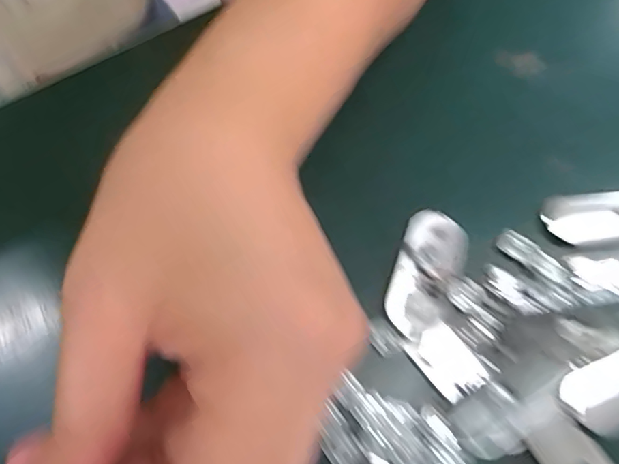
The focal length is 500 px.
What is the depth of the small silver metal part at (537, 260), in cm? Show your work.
Edge pixels: (499, 235), (570, 282)
Physical span ~ 3.2 cm
Span in the image = sqrt((570 - 499)**2 + (282 - 235)**2) = 85 px
Distance = focal length * physical span / span in the image = 500 * 3.2 / 85 = 18.8 cm
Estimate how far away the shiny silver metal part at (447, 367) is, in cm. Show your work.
Edge pixels: (422, 331), (472, 391)
Physical span ~ 2.8 cm
Span in the image = sqrt((472 - 422)**2 + (391 - 331)**2) = 78 px
Distance = focal length * physical span / span in the image = 500 * 2.8 / 78 = 17.9 cm
